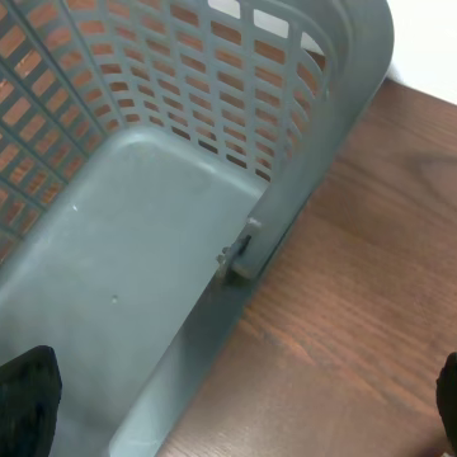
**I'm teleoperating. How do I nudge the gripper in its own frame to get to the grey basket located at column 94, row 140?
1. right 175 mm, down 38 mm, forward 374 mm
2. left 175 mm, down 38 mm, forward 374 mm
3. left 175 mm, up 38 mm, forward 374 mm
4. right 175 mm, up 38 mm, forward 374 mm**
2.

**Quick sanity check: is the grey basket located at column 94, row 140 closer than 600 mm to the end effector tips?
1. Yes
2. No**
1.

